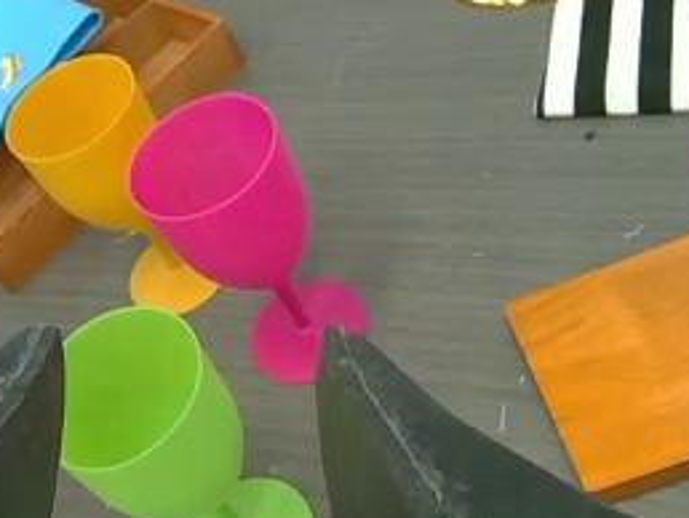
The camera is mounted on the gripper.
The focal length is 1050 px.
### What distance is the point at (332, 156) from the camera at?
29.0 inches

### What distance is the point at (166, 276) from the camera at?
28.0 inches

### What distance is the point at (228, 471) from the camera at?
18.7 inches

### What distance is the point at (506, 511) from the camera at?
3.3 inches

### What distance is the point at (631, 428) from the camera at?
20.9 inches

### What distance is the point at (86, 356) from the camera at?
19.0 inches

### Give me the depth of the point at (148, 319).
18.8 inches

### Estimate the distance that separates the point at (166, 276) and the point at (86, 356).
9.1 inches

